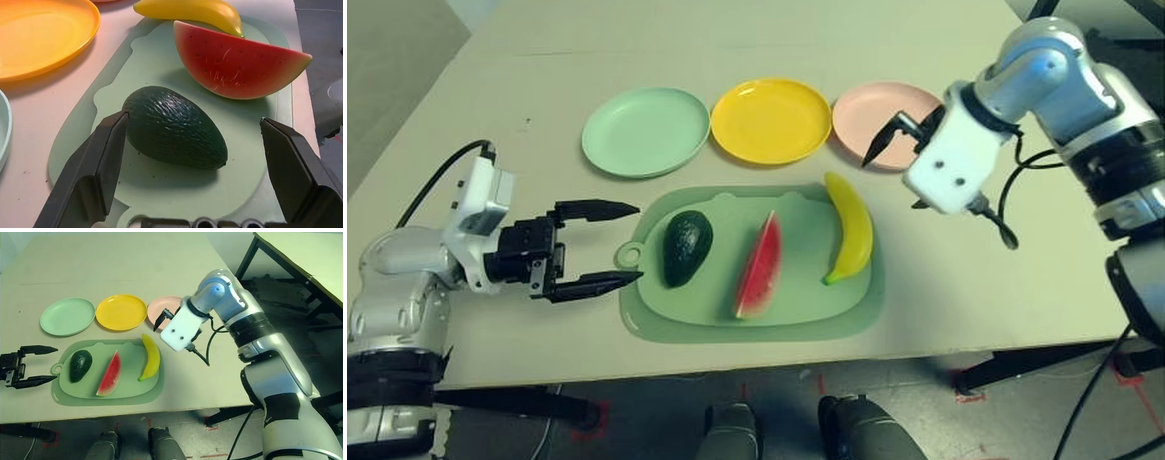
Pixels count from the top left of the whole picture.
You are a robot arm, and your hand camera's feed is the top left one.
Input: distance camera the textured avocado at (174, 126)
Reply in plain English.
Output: I'd say 16.0 cm.
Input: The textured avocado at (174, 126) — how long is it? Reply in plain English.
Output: Looks like 8.6 cm.
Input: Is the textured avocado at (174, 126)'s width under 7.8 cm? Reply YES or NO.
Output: YES
